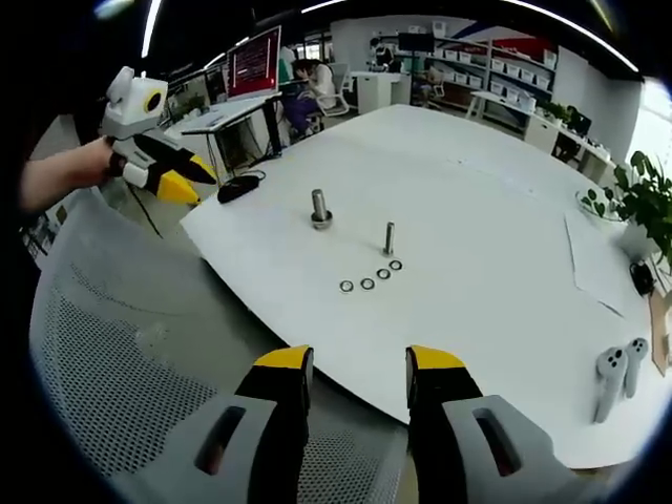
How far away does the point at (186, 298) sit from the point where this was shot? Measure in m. 0.300
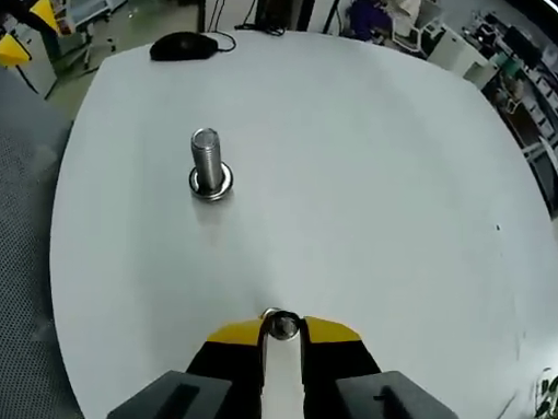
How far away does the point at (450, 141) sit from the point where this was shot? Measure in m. 0.308
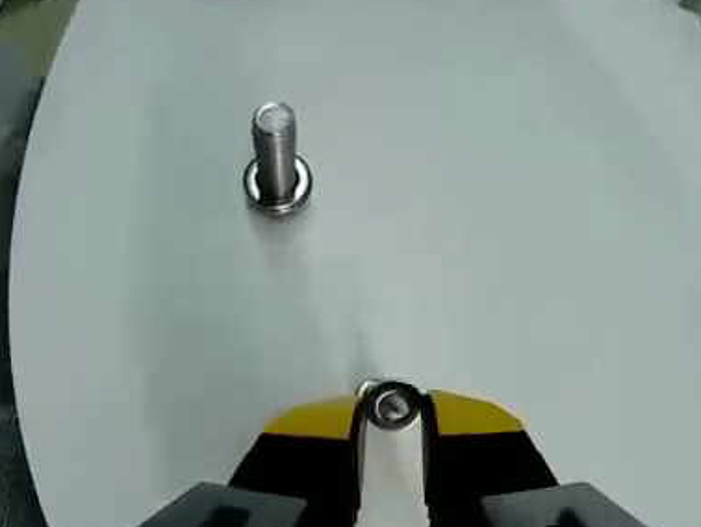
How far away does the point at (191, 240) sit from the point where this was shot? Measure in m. 0.201
